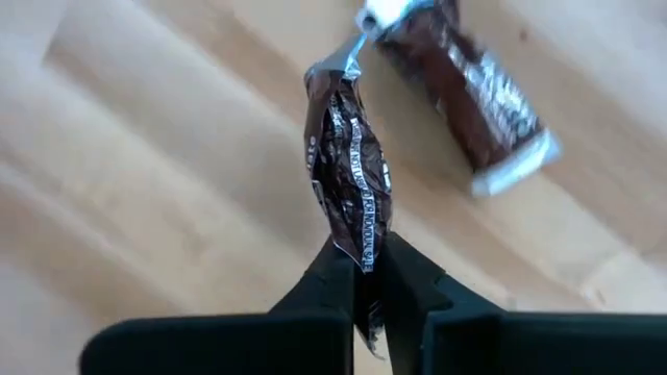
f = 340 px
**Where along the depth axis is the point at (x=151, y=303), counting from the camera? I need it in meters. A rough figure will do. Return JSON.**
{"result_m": 0.15}

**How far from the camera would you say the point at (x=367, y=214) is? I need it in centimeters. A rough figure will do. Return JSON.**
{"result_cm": 9}

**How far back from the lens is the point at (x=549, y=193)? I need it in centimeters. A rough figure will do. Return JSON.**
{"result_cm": 13}

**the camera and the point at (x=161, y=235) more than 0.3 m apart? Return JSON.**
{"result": false}

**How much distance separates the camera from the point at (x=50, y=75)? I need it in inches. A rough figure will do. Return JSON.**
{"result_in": 5}

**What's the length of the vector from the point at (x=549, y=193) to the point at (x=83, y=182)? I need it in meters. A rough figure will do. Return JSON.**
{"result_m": 0.19}

